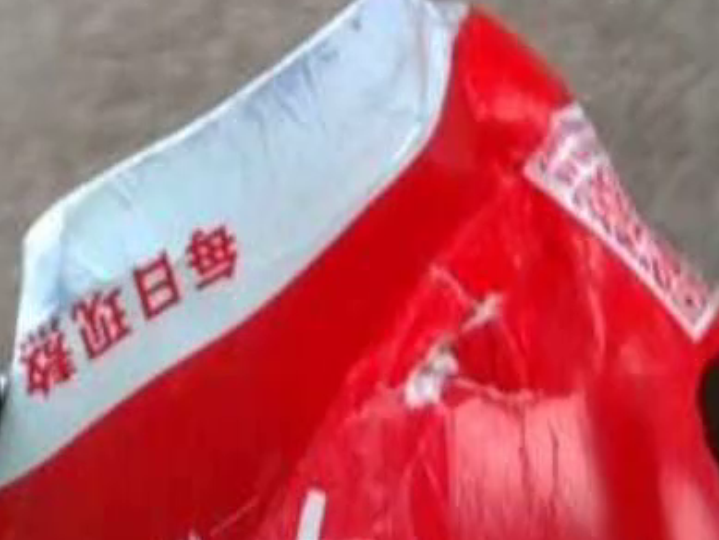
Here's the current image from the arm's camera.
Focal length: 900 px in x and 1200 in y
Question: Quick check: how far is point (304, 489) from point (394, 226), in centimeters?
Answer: Straight line: 3.3 centimeters.

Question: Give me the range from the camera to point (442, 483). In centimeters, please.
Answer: The depth is 12.6 centimeters.

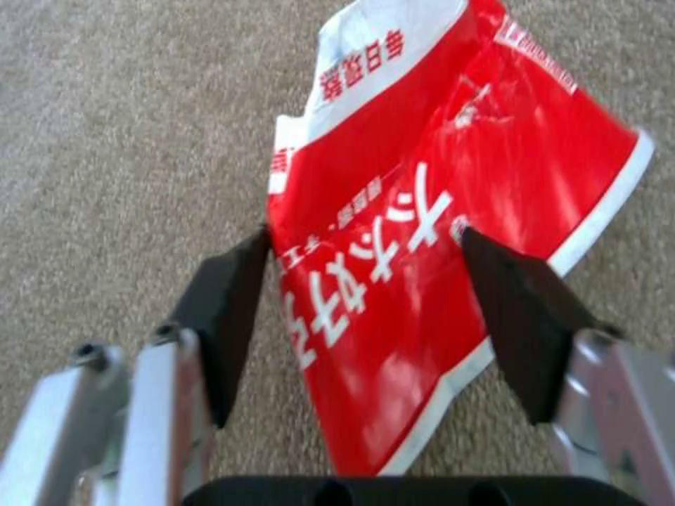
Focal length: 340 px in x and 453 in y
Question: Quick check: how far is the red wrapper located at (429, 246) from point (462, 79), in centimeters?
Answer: Straight line: 6.0 centimeters.

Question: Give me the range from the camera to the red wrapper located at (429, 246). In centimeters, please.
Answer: The depth is 13.3 centimeters.

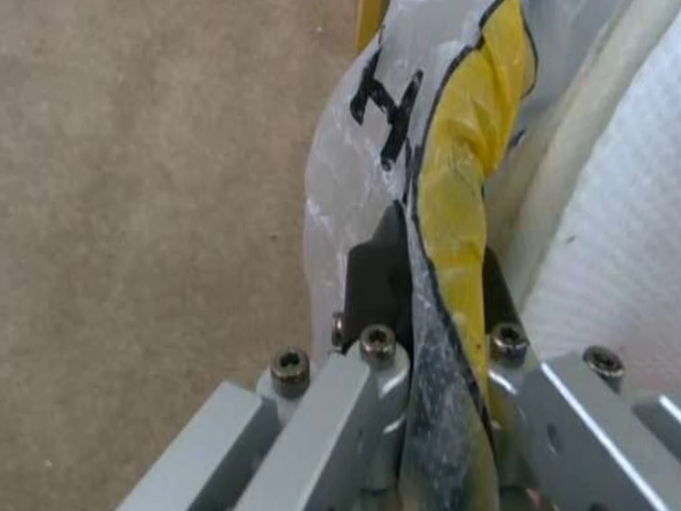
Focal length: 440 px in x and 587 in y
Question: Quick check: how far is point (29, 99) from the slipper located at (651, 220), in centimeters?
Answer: Straight line: 63.6 centimeters.

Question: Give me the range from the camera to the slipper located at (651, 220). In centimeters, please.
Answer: The depth is 12.6 centimeters.

